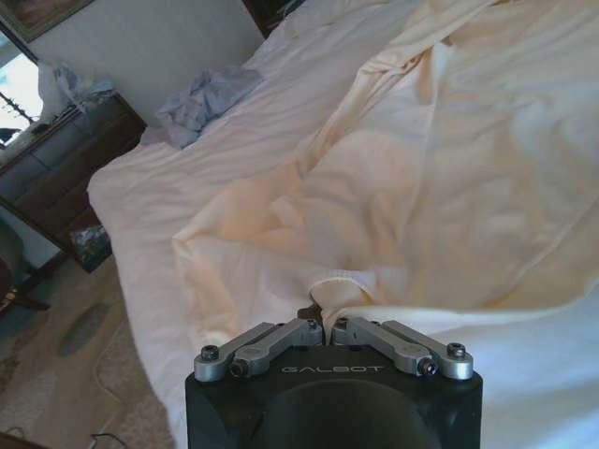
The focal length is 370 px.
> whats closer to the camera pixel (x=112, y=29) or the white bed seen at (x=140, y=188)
the white bed seen at (x=140, y=188)
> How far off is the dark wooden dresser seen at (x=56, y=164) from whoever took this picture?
roughly 268.5 cm
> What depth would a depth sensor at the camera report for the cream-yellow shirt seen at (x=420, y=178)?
roughly 44.2 cm
